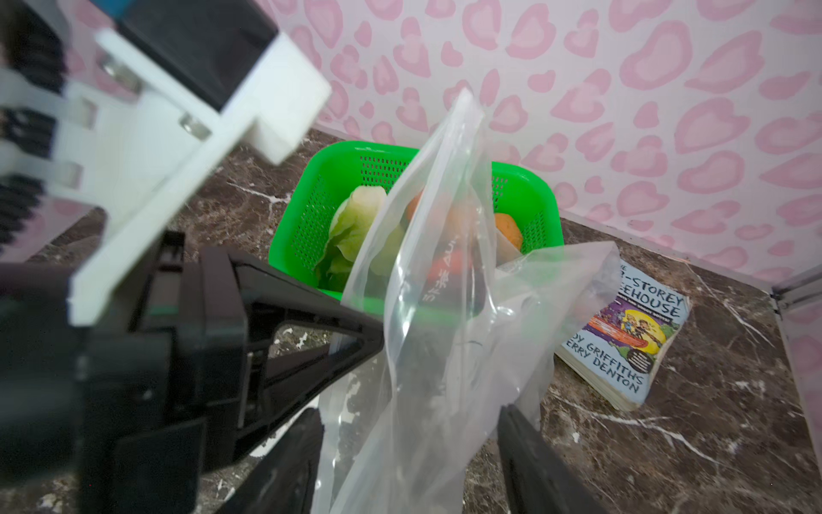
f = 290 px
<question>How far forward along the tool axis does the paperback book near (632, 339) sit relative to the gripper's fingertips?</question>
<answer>About 0.245 m.</answer>
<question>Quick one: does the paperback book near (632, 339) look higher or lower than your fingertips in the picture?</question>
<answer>Higher.</answer>
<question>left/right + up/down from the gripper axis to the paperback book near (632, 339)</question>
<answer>Right 0.314 m, down 0.186 m.</answer>
